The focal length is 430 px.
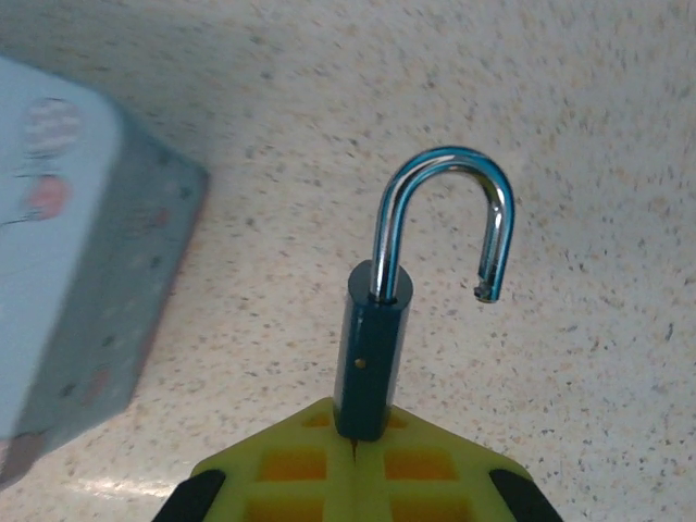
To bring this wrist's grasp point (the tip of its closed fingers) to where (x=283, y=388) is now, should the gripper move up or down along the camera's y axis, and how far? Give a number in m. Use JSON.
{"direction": "down", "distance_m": 0.021}

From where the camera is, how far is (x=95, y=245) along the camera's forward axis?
4.90 inches

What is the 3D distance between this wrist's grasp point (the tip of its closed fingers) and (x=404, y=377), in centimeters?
10.0

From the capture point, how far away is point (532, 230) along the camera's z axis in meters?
0.188

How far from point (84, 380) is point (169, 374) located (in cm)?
4.9

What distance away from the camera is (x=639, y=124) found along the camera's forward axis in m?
0.187

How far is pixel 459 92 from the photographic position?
0.190 metres

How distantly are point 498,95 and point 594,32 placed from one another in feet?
0.167

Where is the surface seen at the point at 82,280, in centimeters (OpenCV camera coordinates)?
(-7.9, 0.4, 12.4)

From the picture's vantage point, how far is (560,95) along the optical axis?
0.188 meters

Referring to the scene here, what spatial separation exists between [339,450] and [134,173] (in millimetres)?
107

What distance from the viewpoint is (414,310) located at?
0.190 m

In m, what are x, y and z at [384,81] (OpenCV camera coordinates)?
(0.016, -0.083, 0.192)

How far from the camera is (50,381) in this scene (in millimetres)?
128

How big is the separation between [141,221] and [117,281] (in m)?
0.022

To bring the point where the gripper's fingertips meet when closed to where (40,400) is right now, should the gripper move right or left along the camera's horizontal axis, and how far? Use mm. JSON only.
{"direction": "left", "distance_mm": 94}

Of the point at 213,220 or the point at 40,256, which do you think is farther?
the point at 213,220

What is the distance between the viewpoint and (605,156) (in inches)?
7.37

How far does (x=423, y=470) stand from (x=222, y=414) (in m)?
0.143

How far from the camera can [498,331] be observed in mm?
188

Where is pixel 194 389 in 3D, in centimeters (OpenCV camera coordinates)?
(-7.1, 5.7, 19.3)

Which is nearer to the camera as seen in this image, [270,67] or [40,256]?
[40,256]

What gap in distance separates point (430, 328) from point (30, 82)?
0.541 feet

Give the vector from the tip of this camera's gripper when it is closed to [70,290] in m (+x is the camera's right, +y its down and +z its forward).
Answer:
(-0.082, -0.027, 0.028)

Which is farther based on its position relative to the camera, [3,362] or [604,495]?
[604,495]
